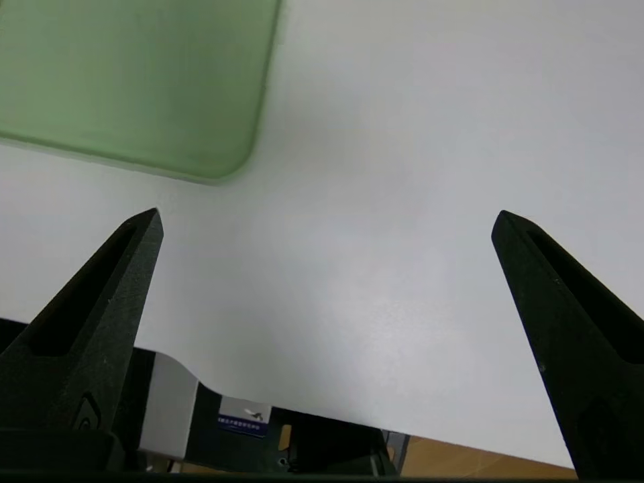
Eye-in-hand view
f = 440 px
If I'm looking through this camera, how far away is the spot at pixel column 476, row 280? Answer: about 348 mm
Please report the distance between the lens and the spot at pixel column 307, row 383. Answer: about 351 mm
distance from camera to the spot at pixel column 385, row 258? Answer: about 344 mm
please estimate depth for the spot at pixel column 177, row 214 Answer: about 336 mm
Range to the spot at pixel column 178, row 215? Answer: about 336 mm
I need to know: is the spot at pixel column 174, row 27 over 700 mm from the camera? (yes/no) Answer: no
